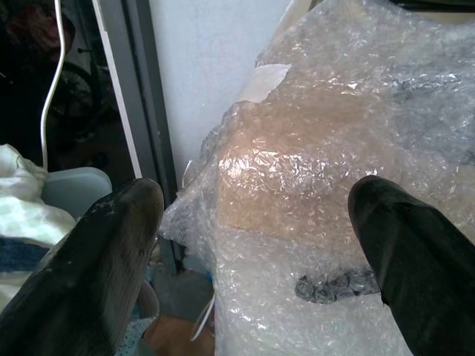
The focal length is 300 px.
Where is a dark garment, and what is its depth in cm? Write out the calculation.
Position in the image: (18, 256)
Edges: (24, 242), (24, 271)
Apparent span = 271 - 242 = 29 px
Real span ≈ 3.3 cm
Depth = focal length · real span / apparent span = 300 · 3.3 / 29 = 34.1 cm
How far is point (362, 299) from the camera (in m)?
0.167
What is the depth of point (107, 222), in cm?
6.8
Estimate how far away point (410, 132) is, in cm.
14.1
